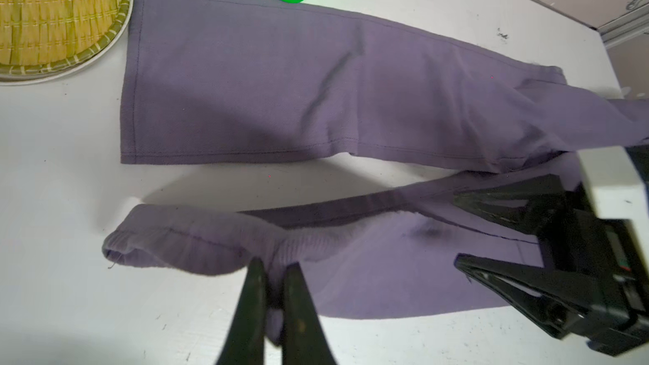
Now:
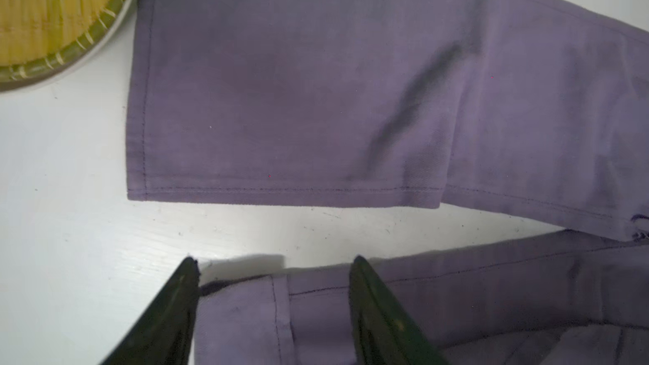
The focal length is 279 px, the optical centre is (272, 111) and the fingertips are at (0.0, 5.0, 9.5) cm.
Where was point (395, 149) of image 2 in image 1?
[319, 117]
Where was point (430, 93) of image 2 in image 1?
[336, 79]
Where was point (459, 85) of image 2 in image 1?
[354, 74]
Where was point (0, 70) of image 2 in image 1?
[32, 67]
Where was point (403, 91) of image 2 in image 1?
[319, 82]
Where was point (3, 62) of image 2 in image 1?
[34, 63]
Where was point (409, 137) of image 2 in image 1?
[327, 108]
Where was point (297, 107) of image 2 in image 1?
[246, 94]
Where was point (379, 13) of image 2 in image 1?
[294, 35]
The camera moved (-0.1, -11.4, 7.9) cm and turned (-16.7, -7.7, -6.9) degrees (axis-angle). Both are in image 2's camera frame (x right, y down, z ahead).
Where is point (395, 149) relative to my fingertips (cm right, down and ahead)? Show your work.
Same point in image 1: (319, 117)
Lens distortion: small
Corrected for the turn = (319, 117) rotated by (16.7, 7.7, 6.9) degrees = (365, 41)
Parallax in y = 41 − 149 = -108 px
Pixels from centre = 41 − 111 = -70 px
Depth = (focal length × move down − pixels from centre × move ahead) / parallax = (279 × (-11.4) − (-70) × 7.9) / (-108) = (-3180.6 − (-553)) / (-108) = -2627.6 / (-108) = 24.3 cm
Right of the camera ≈ 10.8 cm
Down from the camera ≈ 3.1 cm
Offset = (right, down, depth) − fingertips = (10.8, 3.1, 24.3) − (0.0, 5.0, 9.5) = (10.8, -1.9, 14.8) cm
Between the fingers? no
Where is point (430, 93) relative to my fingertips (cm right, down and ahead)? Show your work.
Same point in image 1: (336, 79)
Lens distortion: small
Corrected for the turn = (336, 79) rotated by (16.7, 7.7, 6.9) degrees = (393, 0)
Parallax in y = 0 − 93 = -93 px
Pixels from centre = 0 − 111 = -111 px
Depth = (focal length × move down − pixels from centre × move ahead) / parallax = (279 × (-11.4) − (-111) × 7.9) / (-93) = (-3180.6 − (-876.9)) / (-93) = -2303.7 / (-93) = 24.8 cm
Right of the camera = (x − centre x) × depth / focal length = (430 − 272) × 24.8 / 279 = 14.0 cm
Down from the camera = (y − centre y) × depth / focal length = (93 − 111) × 24.8 / 279 = -1.6 cm
Offset = (right, down, depth) − fingertips = (14.0, -1.6, 24.8) − (0.0, 5.0, 9.5) = (14.0, -6.6, 15.3) cm
Between the fingers? no
